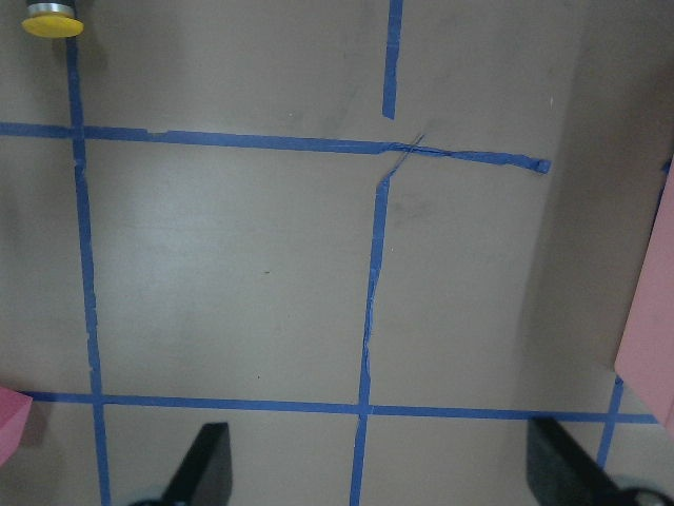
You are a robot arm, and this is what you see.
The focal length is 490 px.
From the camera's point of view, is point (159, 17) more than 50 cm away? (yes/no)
no
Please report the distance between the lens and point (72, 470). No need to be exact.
46 cm
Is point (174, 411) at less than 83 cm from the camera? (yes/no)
yes
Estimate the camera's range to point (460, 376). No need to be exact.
45 cm
